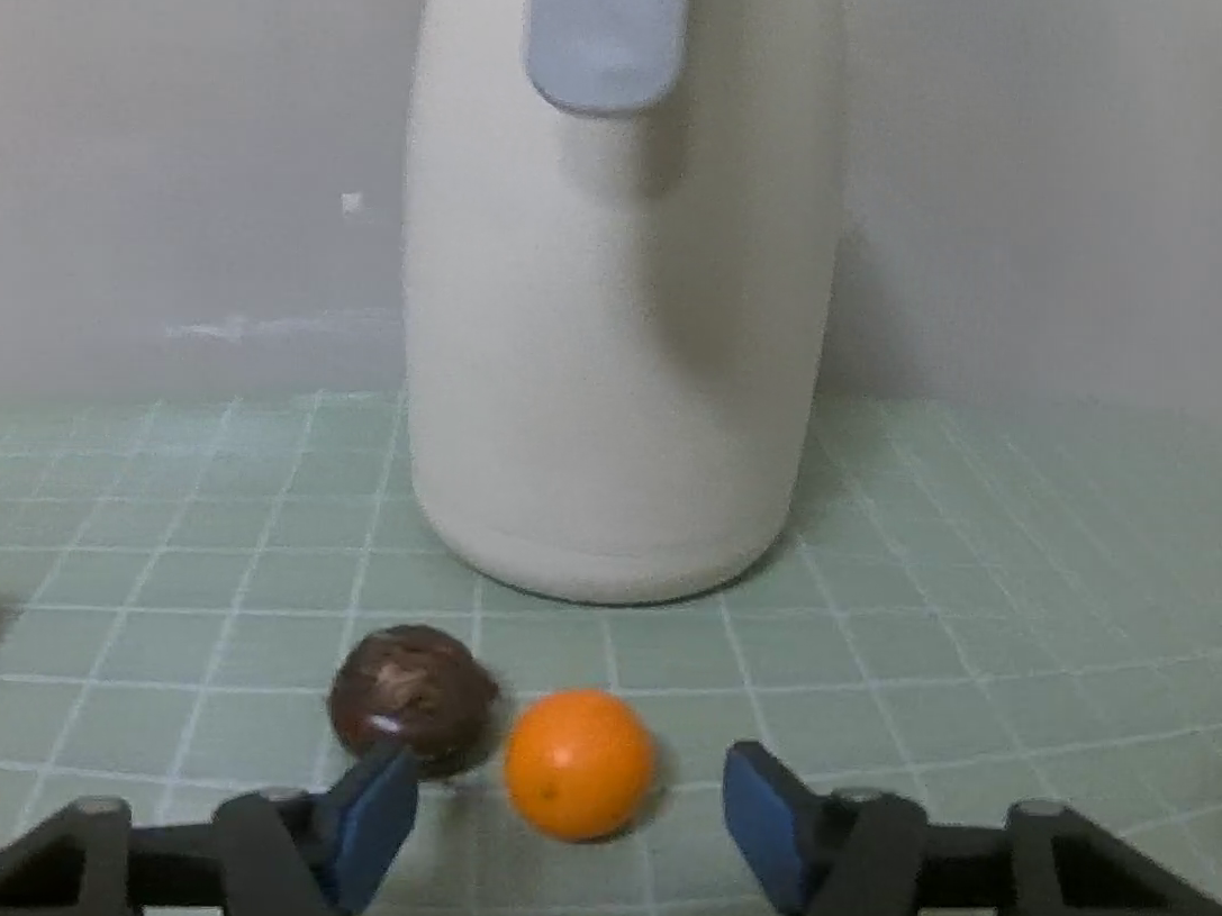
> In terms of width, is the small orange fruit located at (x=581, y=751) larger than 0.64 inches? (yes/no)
Yes.
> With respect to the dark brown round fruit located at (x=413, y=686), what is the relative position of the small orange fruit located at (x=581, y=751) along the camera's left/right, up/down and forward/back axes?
1.5 inches right, 0.4 inches down, 0.8 inches back.
